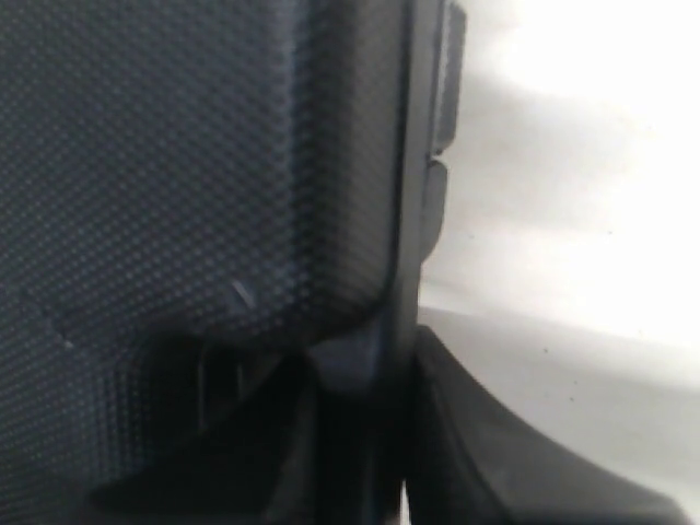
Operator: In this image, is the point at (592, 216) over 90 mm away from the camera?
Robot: yes
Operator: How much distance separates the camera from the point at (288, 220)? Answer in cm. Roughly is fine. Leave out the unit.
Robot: 7
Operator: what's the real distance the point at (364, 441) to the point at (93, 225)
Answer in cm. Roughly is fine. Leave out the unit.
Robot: 6
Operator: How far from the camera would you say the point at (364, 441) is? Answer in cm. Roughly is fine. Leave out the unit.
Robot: 9
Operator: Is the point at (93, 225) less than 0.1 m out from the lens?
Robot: yes
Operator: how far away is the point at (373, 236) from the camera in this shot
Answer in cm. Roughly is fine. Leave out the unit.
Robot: 8
